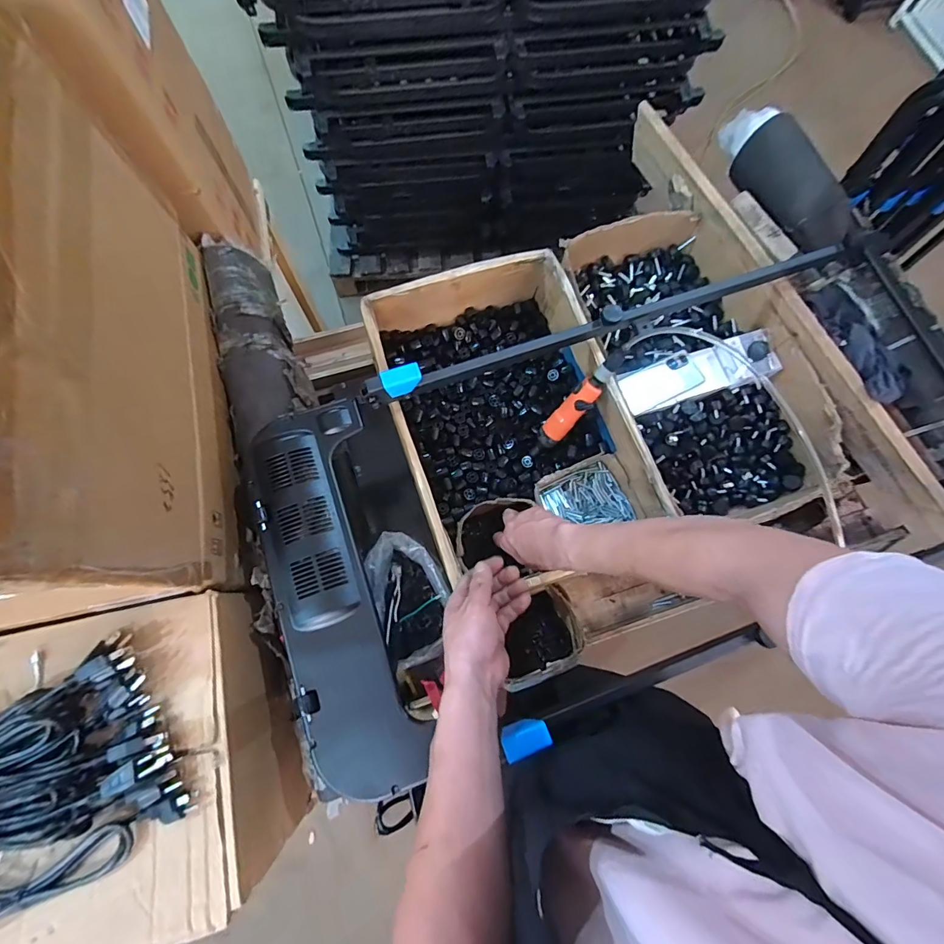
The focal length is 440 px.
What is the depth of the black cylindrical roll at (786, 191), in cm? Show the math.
Endpoints: (753, 131), (835, 245)
True span ~ 26.7 cm
Span in the image = sqrt((835 - 753)**2 + (245 - 131)**2) = 140 px
Depth = focal length * true span / span in the image = 440 * 26.7 / 140 = 83.9 cm
